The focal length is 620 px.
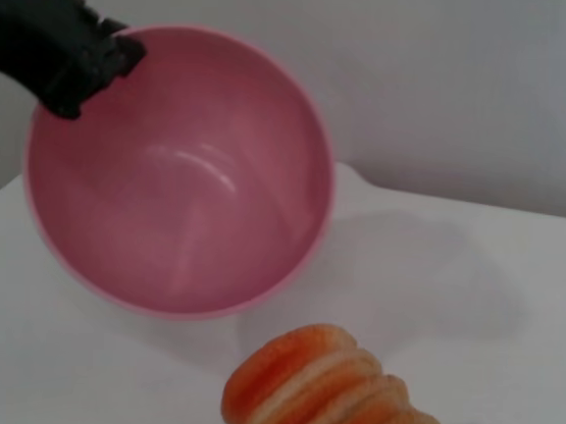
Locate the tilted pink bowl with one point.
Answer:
(181, 178)

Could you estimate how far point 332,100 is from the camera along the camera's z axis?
0.484m

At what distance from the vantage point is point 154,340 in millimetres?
421

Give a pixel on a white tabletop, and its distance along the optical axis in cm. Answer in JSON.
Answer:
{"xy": [43, 382], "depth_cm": 41.5}

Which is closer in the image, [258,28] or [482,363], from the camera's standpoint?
[482,363]

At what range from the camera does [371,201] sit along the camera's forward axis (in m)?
0.478

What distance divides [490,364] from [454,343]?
24 mm

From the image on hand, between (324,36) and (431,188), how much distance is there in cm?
14.9

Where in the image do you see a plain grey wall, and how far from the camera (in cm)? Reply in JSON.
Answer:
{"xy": [472, 75], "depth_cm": 40.6}

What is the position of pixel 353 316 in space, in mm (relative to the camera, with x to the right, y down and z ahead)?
(47, 70, 410)

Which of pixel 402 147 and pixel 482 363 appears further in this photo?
pixel 402 147

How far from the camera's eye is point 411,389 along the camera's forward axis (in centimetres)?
37.0

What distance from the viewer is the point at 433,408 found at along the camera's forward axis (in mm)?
360

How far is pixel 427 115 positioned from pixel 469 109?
0.031m

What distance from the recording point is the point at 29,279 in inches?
19.75

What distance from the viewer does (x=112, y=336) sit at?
0.429 meters

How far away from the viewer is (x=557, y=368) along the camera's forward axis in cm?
36.0

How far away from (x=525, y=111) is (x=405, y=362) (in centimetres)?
17.9

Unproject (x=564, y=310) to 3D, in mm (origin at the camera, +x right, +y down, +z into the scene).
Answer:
(172, 60, 383)

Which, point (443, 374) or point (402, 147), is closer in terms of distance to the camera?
point (443, 374)
